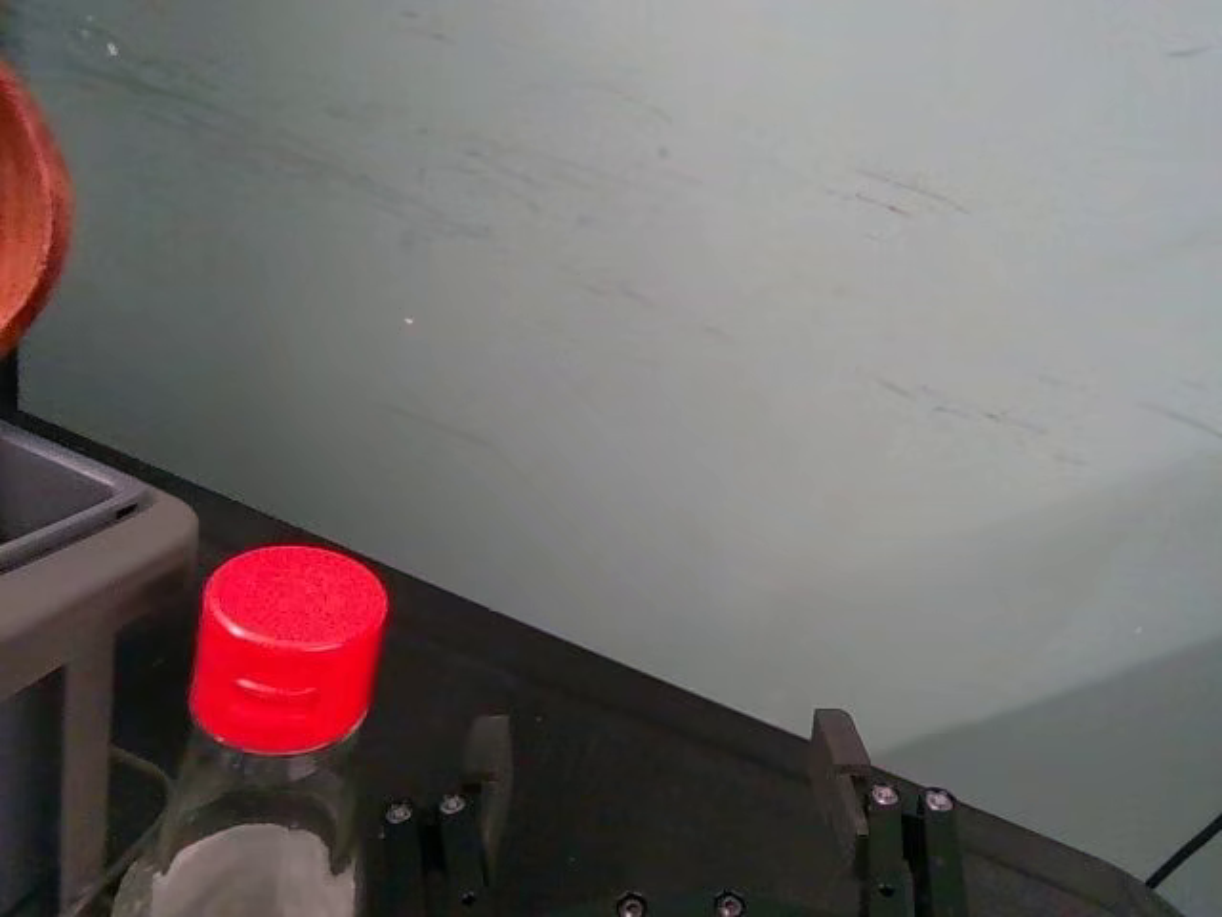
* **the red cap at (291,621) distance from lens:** 11.9 centimetres.
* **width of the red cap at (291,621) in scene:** 2.8 centimetres.
